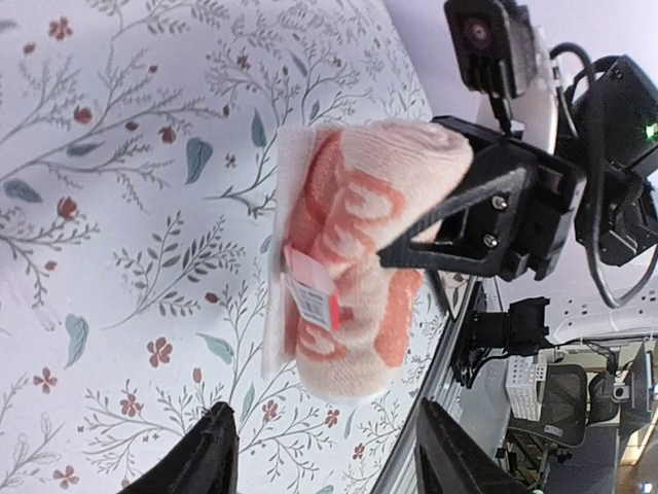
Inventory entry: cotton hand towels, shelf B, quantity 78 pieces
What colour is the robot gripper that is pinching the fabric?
Black
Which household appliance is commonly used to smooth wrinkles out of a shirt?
An iron
Would you say the surface at [243, 417] is behind the surface at [120, 480], depth-wise, from the camera's view? Answer in JSON.
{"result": true}
I need to know which of the surface at [215, 355] and the surface at [316, 382] is farther from the camera. Answer in JSON.
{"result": "surface at [215, 355]"}
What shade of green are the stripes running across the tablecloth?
It has no green stripes; it has a floral and leaf print.
Which has the lower depth value, the surface at [165, 414] or the rolled peach-orange towel at [354, 278]? Answer in JSON.
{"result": "rolled peach-orange towel at [354, 278]"}
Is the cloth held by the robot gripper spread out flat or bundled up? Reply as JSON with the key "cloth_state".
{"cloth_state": "bundled up"}
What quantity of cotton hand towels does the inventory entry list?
78 pieces
